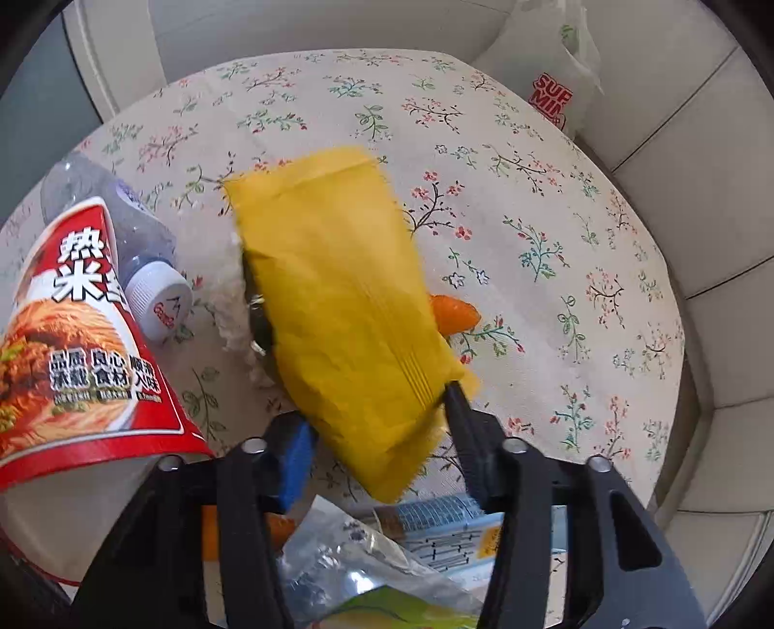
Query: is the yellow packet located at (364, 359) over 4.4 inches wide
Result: No.
